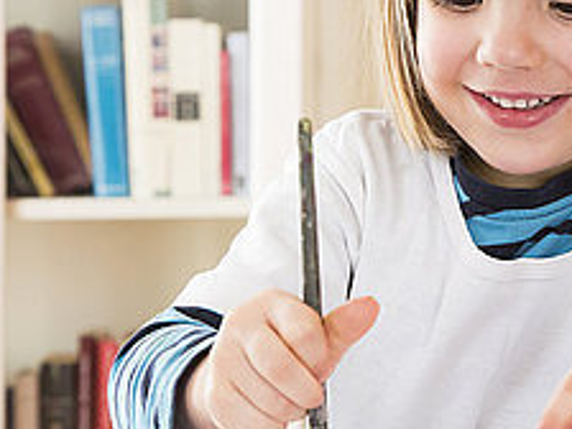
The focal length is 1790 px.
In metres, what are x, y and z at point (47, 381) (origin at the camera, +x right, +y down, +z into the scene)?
(-0.30, 0.21, 2.31)

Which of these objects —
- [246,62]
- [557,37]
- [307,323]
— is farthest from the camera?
[246,62]

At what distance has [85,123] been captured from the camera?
7.55ft

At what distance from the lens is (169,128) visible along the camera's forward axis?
2297mm

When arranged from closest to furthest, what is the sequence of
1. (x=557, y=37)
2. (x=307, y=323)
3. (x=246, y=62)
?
(x=307, y=323), (x=557, y=37), (x=246, y=62)

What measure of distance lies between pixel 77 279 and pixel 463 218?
1.21 meters

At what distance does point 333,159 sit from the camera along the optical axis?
1.22 m

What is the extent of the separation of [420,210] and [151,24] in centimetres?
117

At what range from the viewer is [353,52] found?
2328mm

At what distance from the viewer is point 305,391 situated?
2.52 ft

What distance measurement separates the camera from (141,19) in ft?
7.57

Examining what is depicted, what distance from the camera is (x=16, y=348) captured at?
2303 millimetres

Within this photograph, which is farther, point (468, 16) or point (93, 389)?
point (93, 389)

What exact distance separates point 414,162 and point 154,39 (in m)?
1.13

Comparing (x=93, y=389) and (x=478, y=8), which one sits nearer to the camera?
(x=478, y=8)

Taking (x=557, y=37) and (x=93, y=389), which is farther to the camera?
(x=93, y=389)

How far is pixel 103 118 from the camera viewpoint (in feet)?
7.55

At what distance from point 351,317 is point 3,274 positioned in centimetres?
161

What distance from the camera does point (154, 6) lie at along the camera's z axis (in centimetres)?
231

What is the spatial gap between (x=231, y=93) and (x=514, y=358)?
3.88 feet

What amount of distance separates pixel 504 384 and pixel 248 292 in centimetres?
18

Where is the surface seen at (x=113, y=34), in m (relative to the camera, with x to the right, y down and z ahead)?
(-0.22, -0.23, 2.31)

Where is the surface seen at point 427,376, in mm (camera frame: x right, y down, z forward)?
(91, 104, 1146)
